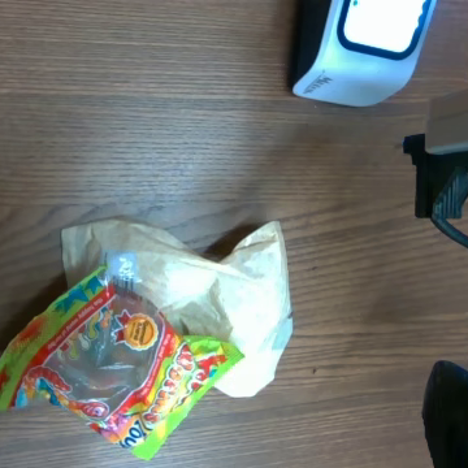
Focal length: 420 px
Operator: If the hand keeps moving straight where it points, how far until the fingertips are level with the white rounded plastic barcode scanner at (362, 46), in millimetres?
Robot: 292mm
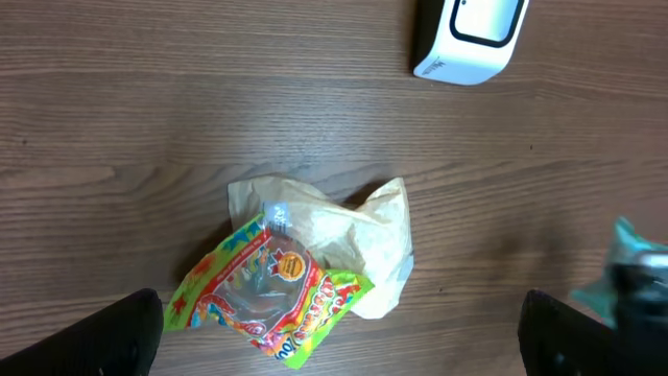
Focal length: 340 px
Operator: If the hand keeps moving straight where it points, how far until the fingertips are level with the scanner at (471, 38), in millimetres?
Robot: 293mm
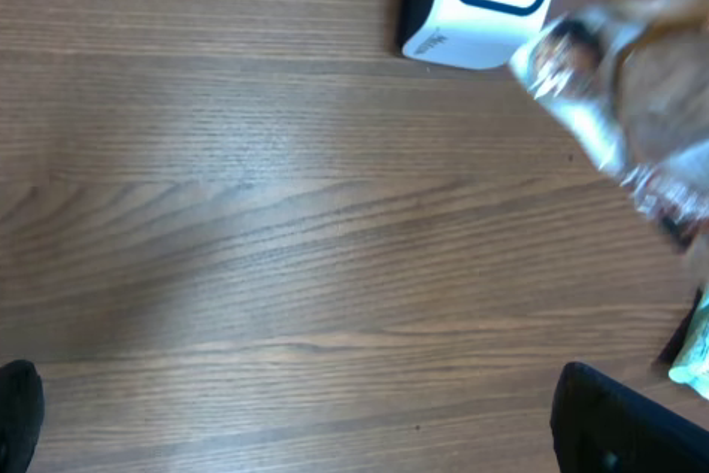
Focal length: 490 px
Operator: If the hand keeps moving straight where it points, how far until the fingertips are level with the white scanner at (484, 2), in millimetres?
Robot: 290mm
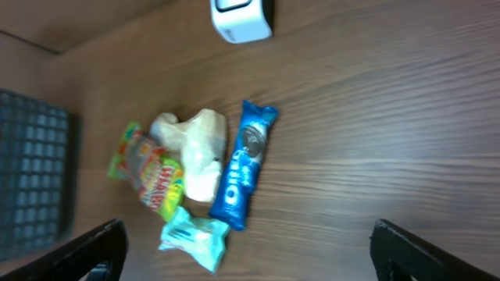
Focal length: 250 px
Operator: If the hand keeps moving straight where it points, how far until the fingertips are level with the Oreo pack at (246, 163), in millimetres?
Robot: 260mm
